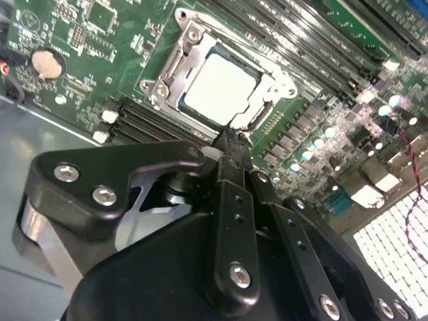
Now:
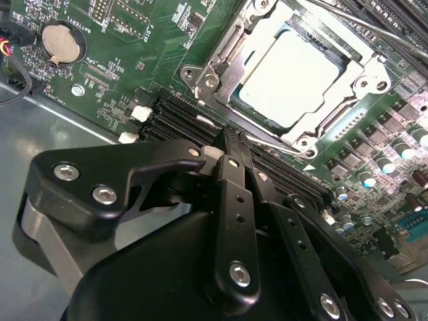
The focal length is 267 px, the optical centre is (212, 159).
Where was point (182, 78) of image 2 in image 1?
[141, 89]
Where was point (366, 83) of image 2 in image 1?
[277, 90]
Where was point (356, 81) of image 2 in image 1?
[270, 88]
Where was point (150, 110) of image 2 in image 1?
[117, 114]
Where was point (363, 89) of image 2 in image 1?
[276, 94]
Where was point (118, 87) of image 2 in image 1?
[92, 97]
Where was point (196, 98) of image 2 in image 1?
[153, 104]
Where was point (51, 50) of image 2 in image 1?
[39, 69]
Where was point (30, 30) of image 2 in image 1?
[23, 55]
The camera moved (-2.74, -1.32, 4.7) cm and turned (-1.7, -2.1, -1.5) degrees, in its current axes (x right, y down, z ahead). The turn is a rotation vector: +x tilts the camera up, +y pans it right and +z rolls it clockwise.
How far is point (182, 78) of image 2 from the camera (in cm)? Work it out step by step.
Same point in image 1: (141, 89)
Lens distortion: small
With the camera's turn undone = (141, 89) rotated by (1.7, 2.1, 1.5) degrees = (153, 79)
Shift in x = 153 - 182 = -29 px
Pixels from centre = 153 - 212 = -59 px
Depth = (focal length × move right - pixels from centre × move ahead) / shift = (267 × (-2.74) - (-59) × 4.7) / (-29) = (-731.58 - (-277.3)) / (-29) = -454.28 / (-29) = 15.7 cm
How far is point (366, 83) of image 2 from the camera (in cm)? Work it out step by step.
Same point in image 1: (277, 90)
Lens distortion: small
With the camera's turn undone = (277, 90) rotated by (1.7, 2.1, 1.5) degrees = (290, 83)
Shift in x = 290 - 366 = -76 px
Pixels from centre = 290 - 212 = 78 px
Depth = (focal length × move right - pixels from centre × move ahead) / shift = (267 × (-2.74) - 78 × 4.7) / (-76) = (-731.58 - 366.6) / (-76) = -1098.18 / (-76) = 14.4 cm
